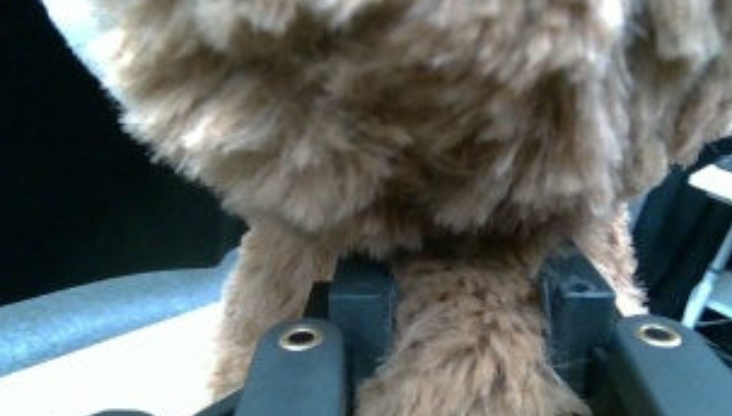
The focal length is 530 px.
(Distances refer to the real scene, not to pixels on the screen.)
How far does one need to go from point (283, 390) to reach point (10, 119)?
1270 millimetres

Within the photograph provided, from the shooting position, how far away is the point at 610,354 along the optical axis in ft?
0.231

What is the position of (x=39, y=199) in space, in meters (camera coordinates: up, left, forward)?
(0.018, 0.716, 1.212)

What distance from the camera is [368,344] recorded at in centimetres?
7.8

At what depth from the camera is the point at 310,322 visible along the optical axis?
0.077 meters

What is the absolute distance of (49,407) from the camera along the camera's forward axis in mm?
491

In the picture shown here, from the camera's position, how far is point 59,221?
1.257m

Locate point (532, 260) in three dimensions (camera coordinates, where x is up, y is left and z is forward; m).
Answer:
(-0.008, -0.027, 0.082)

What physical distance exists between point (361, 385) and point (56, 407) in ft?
1.715

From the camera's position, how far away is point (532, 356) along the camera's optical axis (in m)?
0.076

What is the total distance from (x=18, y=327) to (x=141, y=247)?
33.7 cm

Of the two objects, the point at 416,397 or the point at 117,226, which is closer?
the point at 416,397

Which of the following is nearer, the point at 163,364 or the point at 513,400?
the point at 513,400

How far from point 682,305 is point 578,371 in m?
2.205

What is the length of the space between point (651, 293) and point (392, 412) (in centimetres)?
226.1

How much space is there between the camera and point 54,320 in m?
1.382

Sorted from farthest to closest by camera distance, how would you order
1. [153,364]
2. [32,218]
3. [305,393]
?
1. [32,218]
2. [153,364]
3. [305,393]

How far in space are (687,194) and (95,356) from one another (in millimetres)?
1953

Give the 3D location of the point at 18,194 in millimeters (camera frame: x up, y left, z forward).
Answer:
(28, 745, 1186)

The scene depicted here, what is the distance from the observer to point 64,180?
3.995 ft

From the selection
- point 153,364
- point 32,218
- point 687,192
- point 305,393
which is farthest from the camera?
point 687,192

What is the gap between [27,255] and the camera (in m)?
1.283

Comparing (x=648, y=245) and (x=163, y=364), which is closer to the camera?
(x=163, y=364)
